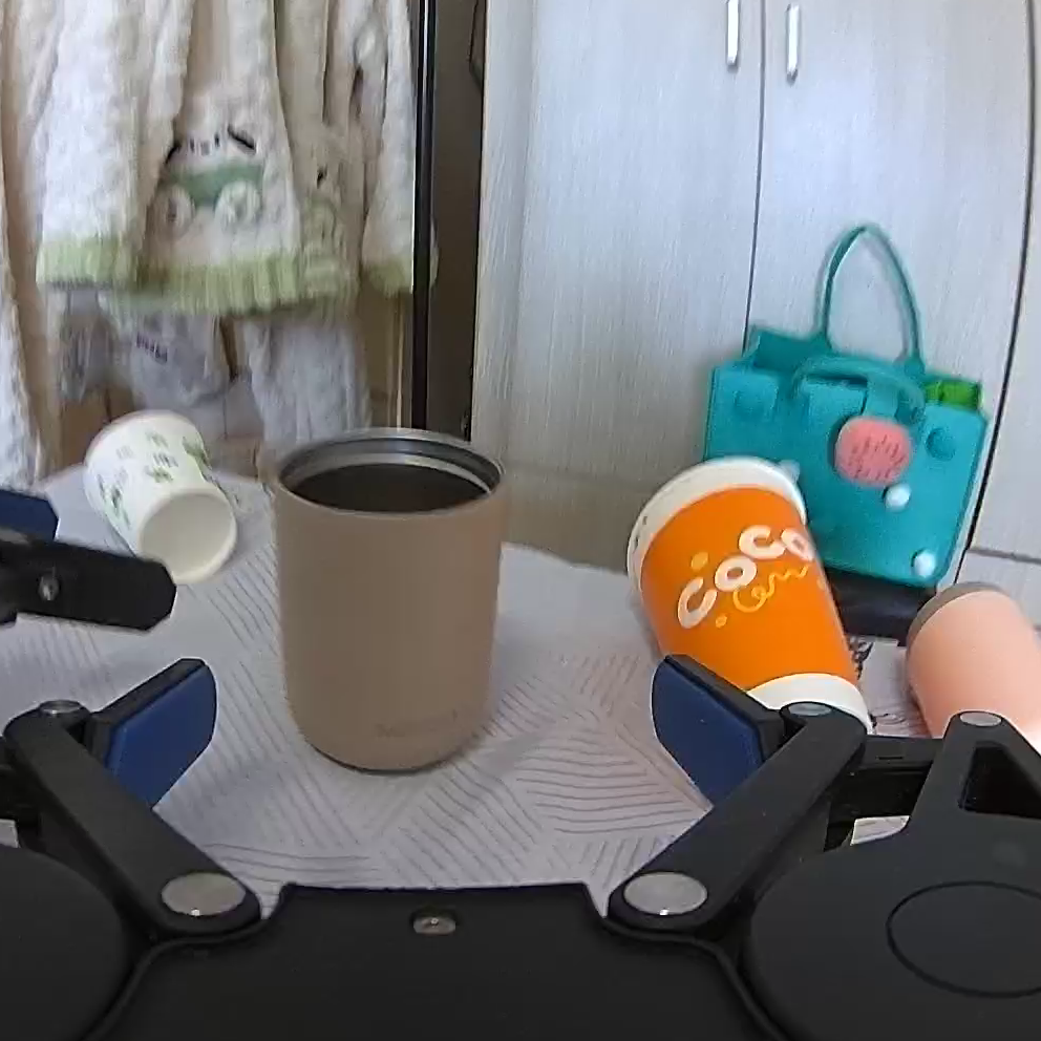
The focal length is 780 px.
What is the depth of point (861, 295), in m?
0.797
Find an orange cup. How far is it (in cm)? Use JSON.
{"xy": [722, 558], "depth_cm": 28.0}
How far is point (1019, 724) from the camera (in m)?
0.201
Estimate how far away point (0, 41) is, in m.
0.741
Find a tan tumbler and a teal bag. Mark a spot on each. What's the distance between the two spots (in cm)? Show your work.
Tan tumbler: at (389, 521), depth ≈ 21.7 cm
Teal bag: at (879, 445), depth ≈ 65.8 cm
Gap in the image plane ≈ 44.4 cm
Depth gap = 65.8 − 21.7 = 44.1 cm
Total distance = √(gap in the image plane² + depth gap²) = √(44.4² + 44.1²) = 62.6 cm
